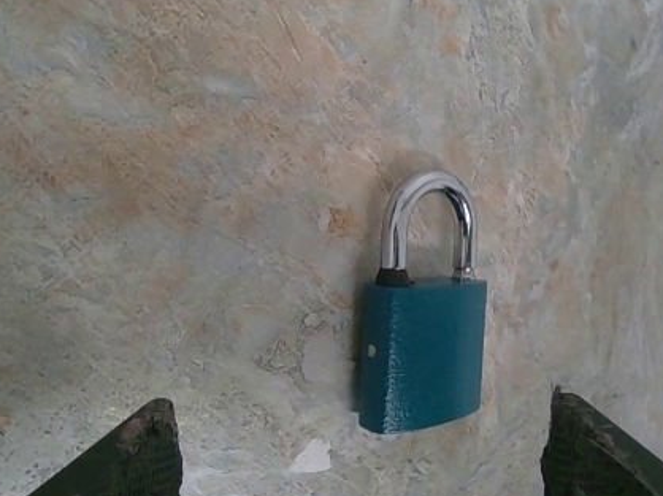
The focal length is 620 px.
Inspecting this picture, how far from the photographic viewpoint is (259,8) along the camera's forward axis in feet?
0.42

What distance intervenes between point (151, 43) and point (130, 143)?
0.75 inches

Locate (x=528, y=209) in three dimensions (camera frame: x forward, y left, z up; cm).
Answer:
(19.3, -6.2, 1.2)

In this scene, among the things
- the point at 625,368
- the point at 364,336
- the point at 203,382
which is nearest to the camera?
the point at 203,382

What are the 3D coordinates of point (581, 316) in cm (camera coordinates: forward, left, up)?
(21.8, -8.9, -2.4)

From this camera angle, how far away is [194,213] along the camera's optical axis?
0.12 meters

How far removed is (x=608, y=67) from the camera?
0.22m

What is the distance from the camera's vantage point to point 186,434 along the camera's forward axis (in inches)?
4.99

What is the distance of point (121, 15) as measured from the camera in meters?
0.11

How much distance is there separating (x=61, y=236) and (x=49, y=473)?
4.1cm

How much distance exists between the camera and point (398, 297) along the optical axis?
0.470 feet

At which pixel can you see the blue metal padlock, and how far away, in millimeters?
(422, 349), 148 millimeters

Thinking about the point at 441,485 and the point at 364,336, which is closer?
the point at 364,336

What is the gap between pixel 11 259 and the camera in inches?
4.08

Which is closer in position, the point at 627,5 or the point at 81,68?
the point at 81,68

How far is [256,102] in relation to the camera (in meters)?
0.13

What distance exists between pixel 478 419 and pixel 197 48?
13.1cm
